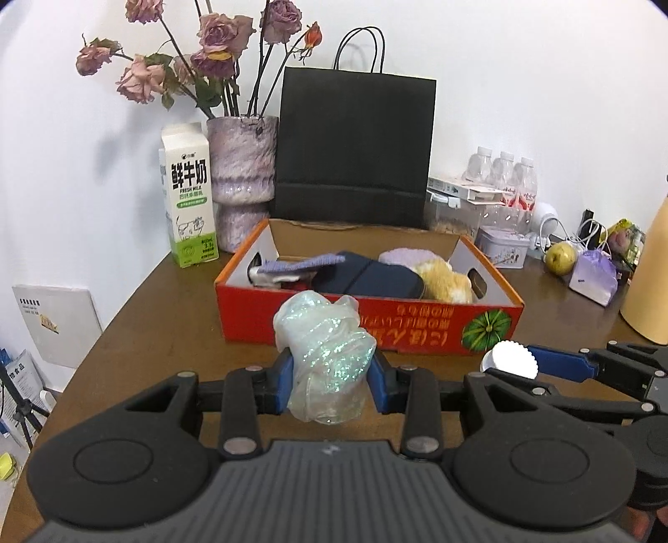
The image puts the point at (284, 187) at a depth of 49.5 centimeters.
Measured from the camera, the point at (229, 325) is 31.4 centimeters away.
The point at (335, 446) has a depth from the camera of 6.0 centimeters.
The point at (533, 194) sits 58.0 centimeters from the camera.
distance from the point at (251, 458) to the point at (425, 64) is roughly 67.2 centimeters
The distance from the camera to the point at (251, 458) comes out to 5.5 centimeters.
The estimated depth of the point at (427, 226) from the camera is 55.1 centimeters.
